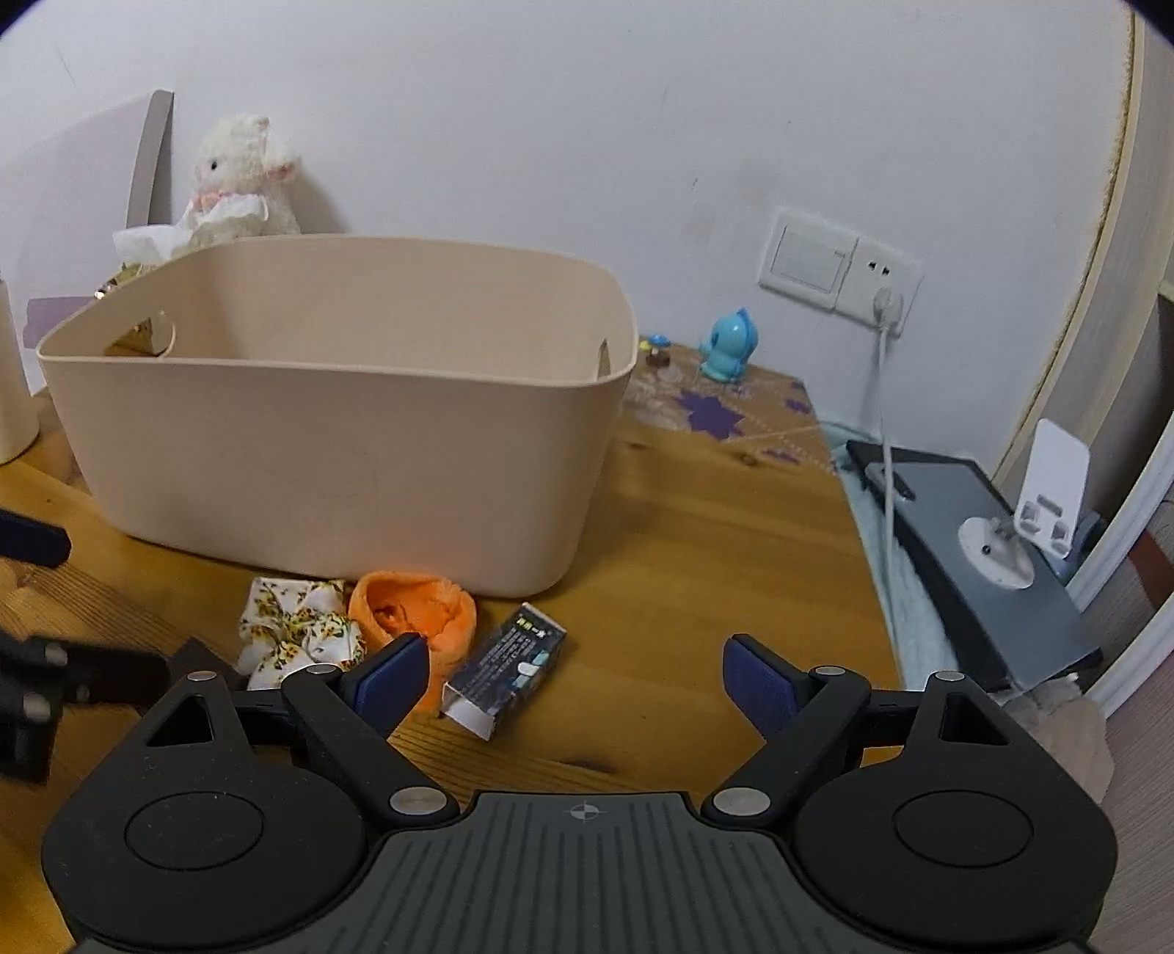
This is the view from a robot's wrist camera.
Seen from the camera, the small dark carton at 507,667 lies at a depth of 20.2 cm.
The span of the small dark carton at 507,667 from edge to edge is 2.7 cm.
